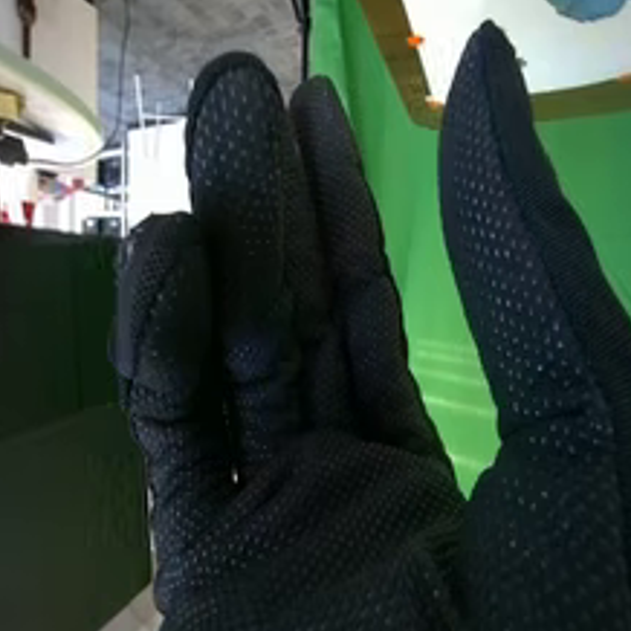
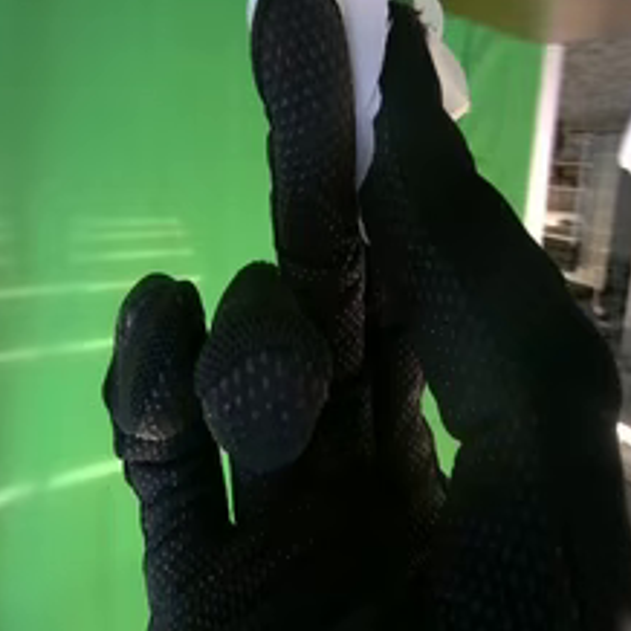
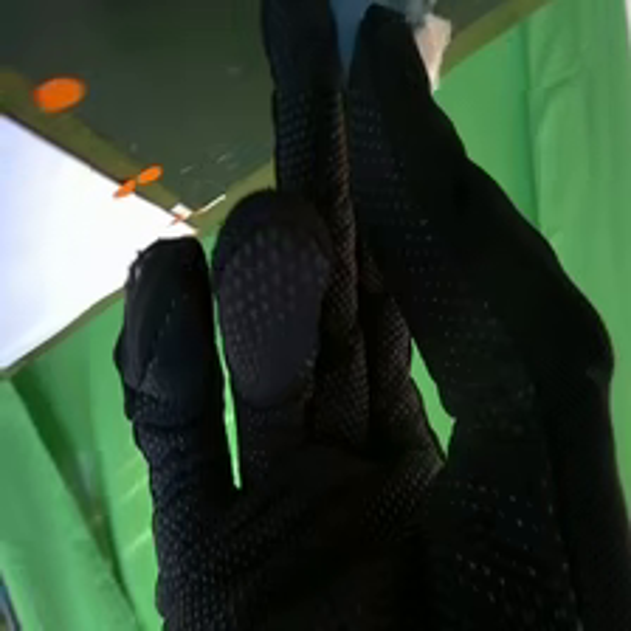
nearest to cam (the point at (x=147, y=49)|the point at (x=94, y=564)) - the point at (x=147, y=49)
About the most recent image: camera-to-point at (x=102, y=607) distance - 738 mm
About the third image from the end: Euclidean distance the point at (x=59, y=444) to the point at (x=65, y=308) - 105 mm
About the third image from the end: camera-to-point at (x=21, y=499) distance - 412 mm
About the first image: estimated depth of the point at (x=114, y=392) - 499 mm
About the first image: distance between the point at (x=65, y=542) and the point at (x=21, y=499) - 64 mm
